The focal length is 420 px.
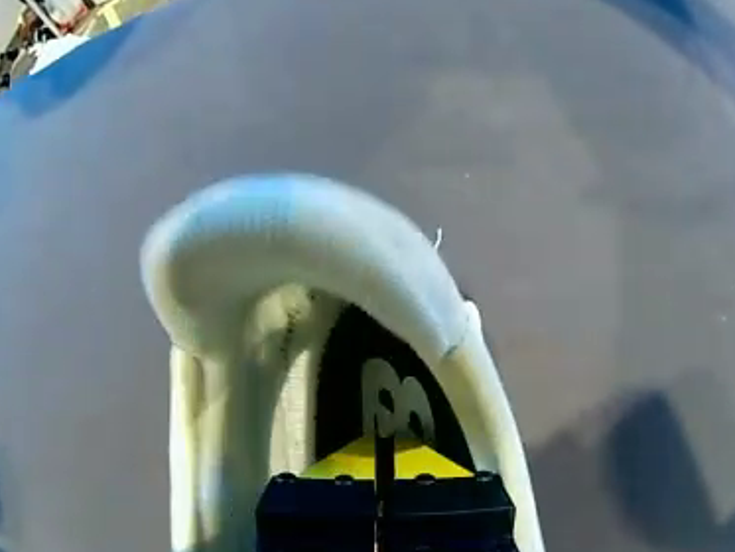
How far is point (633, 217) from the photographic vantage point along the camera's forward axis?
0.545 ft

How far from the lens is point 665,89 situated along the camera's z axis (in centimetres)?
18.2

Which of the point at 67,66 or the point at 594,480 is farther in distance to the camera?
the point at 67,66

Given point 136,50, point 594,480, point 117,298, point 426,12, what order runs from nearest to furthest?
point 594,480
point 117,298
point 426,12
point 136,50

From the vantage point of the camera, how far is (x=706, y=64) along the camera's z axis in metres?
0.185

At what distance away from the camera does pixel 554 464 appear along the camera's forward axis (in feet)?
0.472

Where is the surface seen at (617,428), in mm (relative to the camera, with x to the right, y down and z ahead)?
(104, 65, 144)

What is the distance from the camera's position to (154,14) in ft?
0.789

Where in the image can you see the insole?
(389, 393)

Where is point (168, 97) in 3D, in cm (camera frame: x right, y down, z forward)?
(-12.0, -10.6, 21.3)

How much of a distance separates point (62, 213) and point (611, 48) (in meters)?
0.348

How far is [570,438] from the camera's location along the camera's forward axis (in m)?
0.146

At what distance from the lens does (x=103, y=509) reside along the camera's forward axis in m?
0.156

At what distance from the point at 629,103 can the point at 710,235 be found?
84mm

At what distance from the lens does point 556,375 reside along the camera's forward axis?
0.153 meters

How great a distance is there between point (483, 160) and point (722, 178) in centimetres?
14.5

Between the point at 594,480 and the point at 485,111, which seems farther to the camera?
the point at 485,111

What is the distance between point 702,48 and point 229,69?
319 millimetres
